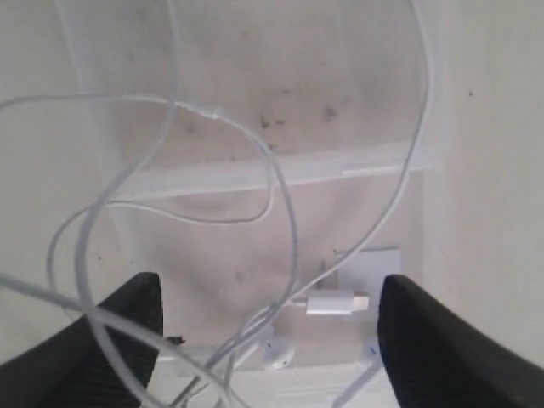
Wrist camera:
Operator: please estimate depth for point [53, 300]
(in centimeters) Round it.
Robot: 17cm
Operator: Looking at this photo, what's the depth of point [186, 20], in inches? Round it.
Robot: 5in
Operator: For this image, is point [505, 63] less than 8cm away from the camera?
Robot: no
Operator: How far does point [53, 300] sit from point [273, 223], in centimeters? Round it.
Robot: 9cm
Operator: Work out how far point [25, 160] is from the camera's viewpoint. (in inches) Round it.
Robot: 6in
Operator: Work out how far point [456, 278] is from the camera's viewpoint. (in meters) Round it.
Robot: 0.16m
